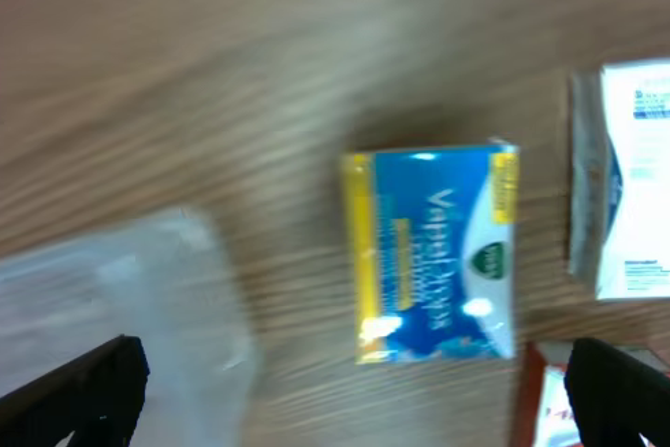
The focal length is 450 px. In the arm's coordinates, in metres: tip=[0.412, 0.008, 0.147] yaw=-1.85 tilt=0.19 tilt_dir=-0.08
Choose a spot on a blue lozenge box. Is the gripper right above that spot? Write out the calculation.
Blue lozenge box: pixel (428, 196)
Going straight down, the gripper lands at: (359, 225)
Offset right in the image ≈ 0.028 m
Offset up in the image ≈ 0.014 m
Image right, in the arm's axes = (cos(yaw), sin(yaw)) = (cos(-1.85), sin(-1.85)) = (-0.276, -0.961)
Image up, in the arm's axes = (-sin(yaw), cos(yaw)) = (0.961, -0.276)
Move = offset right × image right + offset up × image up = 0.028 × (-0.276, -0.961) + 0.014 × (0.961, -0.276) = (0.006, -0.031) m
Target = tip + move = (0.412, 0.008) + (0.006, -0.031) = (0.418, -0.023) m
Distance to move = √(0.006² + (-0.031)²) = 0.032 m
Lined up (within 0.02 m)? 0.032 ≥ 0.02, so no
